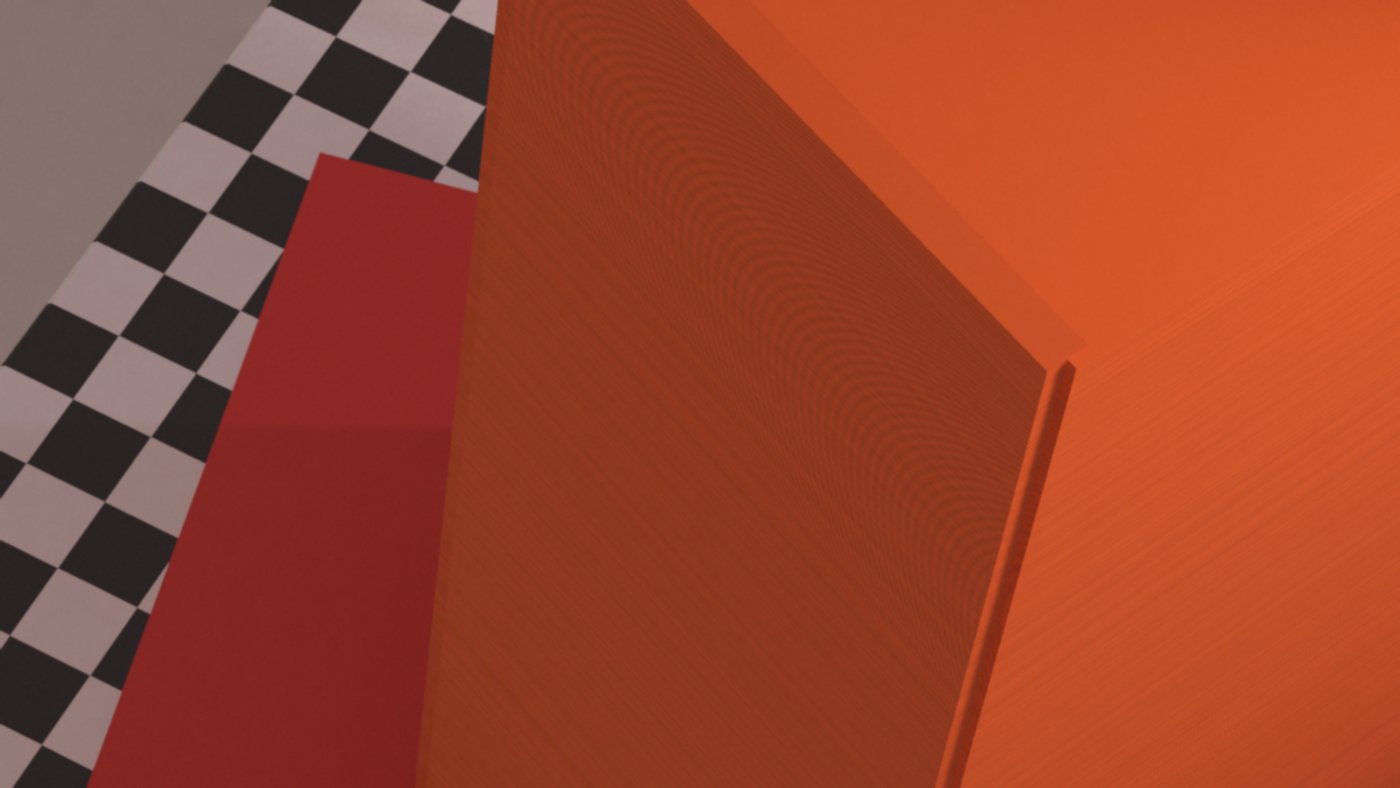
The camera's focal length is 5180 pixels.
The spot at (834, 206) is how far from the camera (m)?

1.35 m

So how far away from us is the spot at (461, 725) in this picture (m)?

1.75 m

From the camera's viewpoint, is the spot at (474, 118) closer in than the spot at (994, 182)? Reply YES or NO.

NO

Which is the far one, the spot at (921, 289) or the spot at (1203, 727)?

The spot at (1203, 727)

